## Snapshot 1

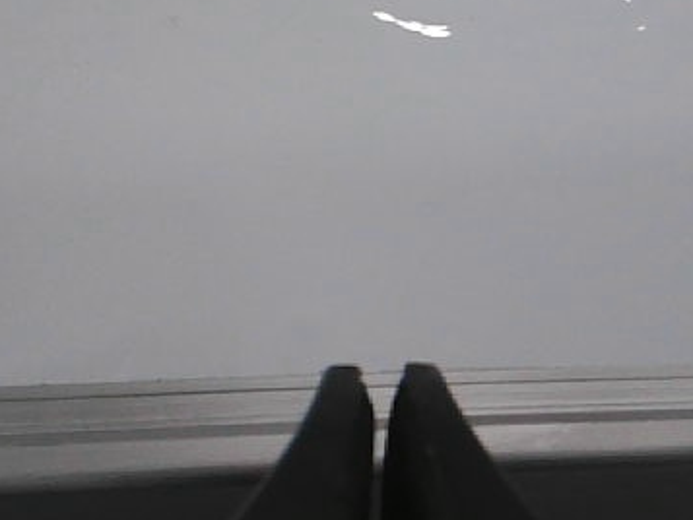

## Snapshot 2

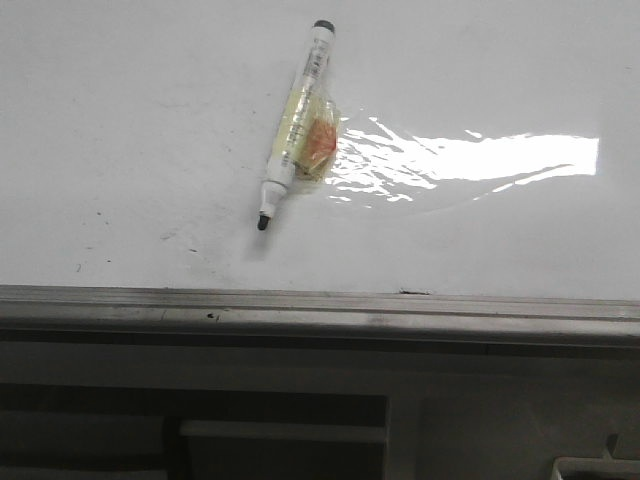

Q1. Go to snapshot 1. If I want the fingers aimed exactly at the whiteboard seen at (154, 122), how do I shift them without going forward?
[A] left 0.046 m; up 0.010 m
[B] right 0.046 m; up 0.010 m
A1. [A]

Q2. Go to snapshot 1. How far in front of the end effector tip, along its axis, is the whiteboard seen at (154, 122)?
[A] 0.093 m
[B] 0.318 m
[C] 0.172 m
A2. [A]

